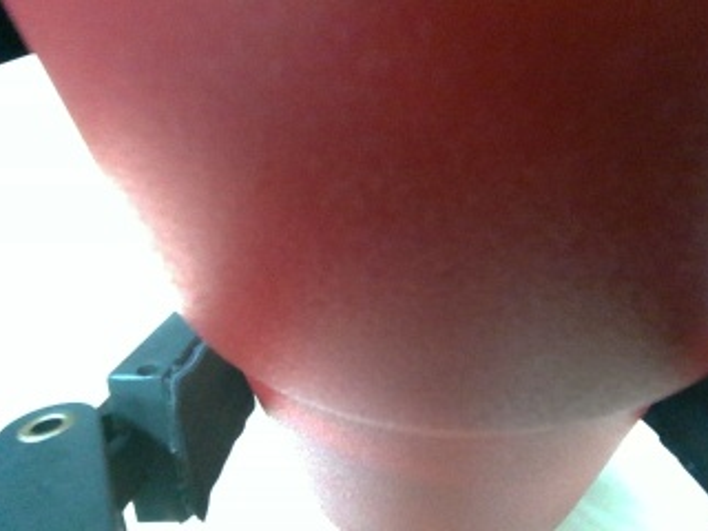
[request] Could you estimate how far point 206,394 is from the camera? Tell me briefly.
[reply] Point 206,394 sits 75 mm from the camera.
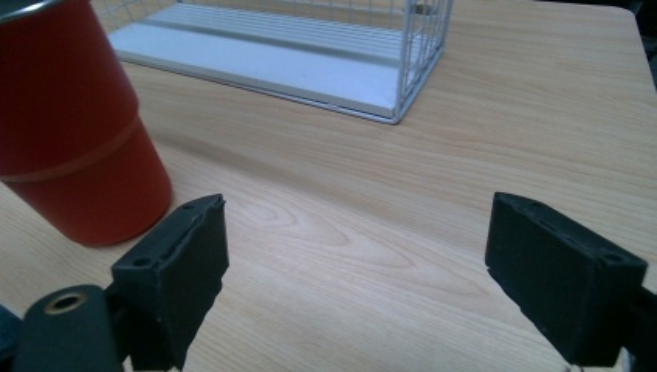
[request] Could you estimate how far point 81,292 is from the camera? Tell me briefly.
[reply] Point 81,292 sits 61 mm from the camera.
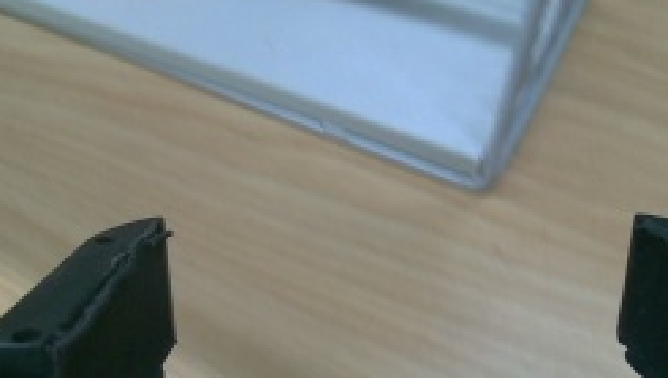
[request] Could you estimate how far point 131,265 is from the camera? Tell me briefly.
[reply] Point 131,265 sits 81 mm from the camera.
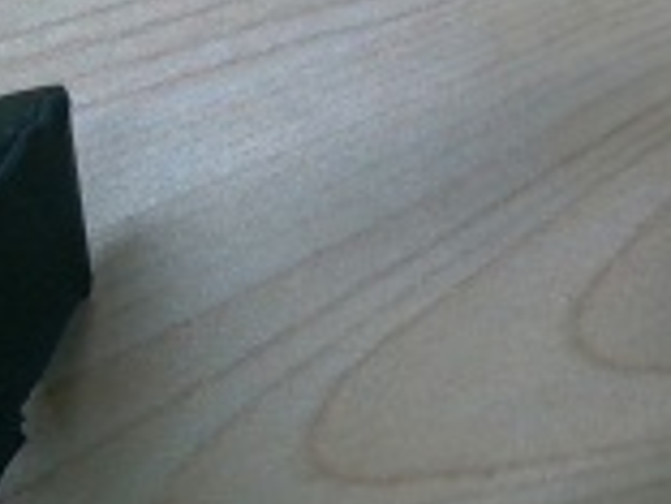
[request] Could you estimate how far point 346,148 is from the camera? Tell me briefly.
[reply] Point 346,148 sits 110 mm from the camera.
